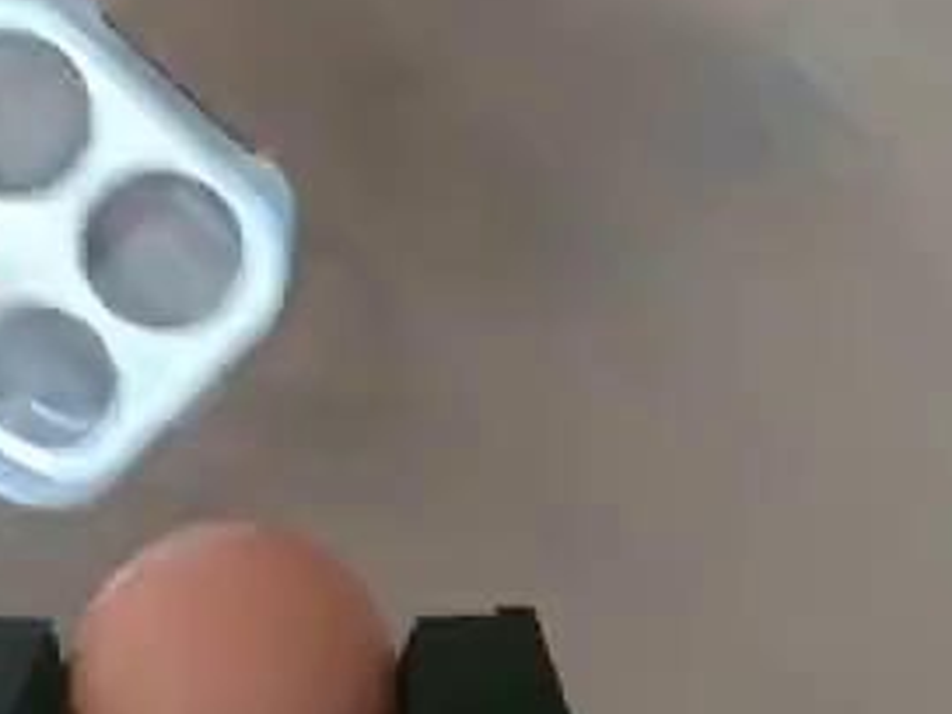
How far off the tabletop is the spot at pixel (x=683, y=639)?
Its height is 0.0 in.
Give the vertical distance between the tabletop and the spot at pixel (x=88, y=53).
Its height is 1.2 in.
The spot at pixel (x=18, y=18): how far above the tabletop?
It's 1.2 in up.
